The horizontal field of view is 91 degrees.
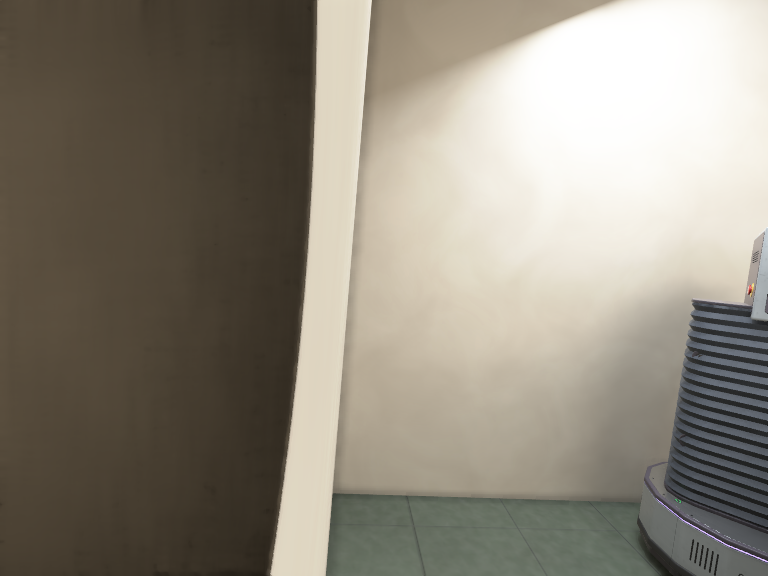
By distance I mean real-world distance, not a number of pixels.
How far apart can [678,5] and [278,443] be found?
2.222 m

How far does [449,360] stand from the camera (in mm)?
1621

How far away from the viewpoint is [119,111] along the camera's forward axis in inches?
5.07

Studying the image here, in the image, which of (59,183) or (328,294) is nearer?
(328,294)

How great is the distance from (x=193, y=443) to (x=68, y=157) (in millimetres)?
170

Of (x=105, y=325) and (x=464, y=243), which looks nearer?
(x=105, y=325)

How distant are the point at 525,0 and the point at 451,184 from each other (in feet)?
2.585

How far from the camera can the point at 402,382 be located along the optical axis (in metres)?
1.612

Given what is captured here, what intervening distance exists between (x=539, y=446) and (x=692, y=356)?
70.4 centimetres

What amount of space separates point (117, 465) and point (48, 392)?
0.175 ft

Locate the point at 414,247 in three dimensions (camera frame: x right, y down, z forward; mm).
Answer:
(126, -168, 1570)

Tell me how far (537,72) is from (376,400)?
1512mm

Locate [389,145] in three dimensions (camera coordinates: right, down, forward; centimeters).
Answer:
(2.2, -57.4, 152.8)

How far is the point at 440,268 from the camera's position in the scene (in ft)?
5.204

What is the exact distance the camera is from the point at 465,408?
1.645m

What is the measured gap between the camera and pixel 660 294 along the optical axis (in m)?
1.678

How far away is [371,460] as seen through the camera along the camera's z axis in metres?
1.628

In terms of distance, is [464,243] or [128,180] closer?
[128,180]

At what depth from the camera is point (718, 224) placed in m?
1.675

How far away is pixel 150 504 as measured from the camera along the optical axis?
17.3 cm

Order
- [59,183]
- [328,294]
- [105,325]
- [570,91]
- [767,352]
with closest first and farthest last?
[328,294]
[59,183]
[105,325]
[767,352]
[570,91]

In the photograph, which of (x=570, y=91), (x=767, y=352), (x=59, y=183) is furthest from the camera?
(x=570, y=91)

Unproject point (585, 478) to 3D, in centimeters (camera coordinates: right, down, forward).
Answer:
(91.3, 86.3, 171.9)
